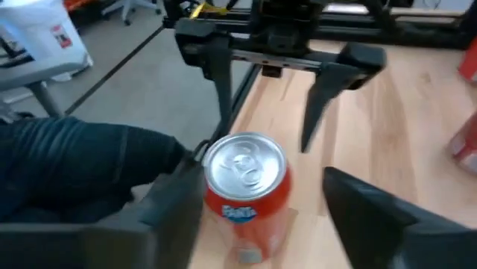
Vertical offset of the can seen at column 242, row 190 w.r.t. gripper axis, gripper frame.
down 0.025 metres
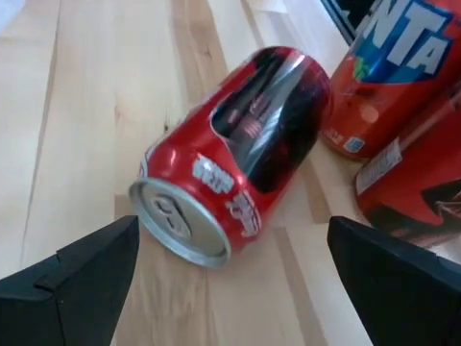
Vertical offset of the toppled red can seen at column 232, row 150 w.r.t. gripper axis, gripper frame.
up 0.021 metres
